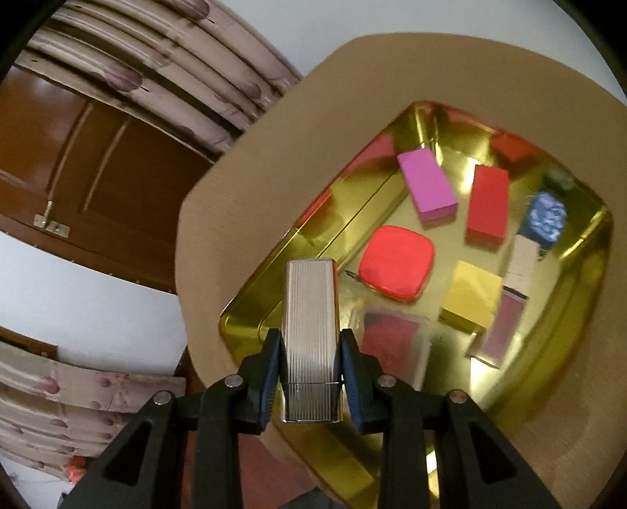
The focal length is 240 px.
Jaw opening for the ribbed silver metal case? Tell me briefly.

Maybe 1.0 inches.

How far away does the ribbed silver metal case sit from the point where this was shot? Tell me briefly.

Looks like 4.2 inches.

